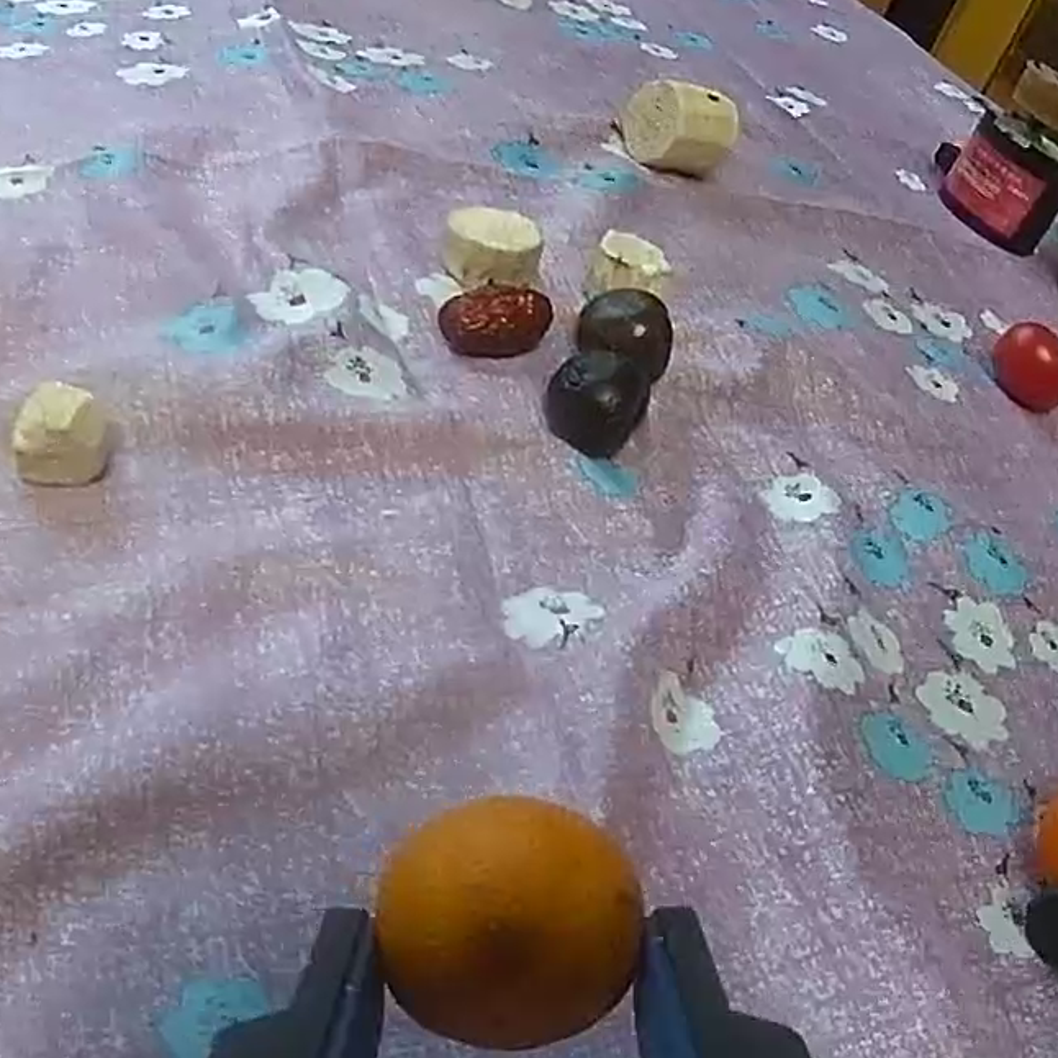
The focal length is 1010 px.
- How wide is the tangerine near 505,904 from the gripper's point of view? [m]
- 0.030 meters
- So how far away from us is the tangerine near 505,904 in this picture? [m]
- 0.105 meters
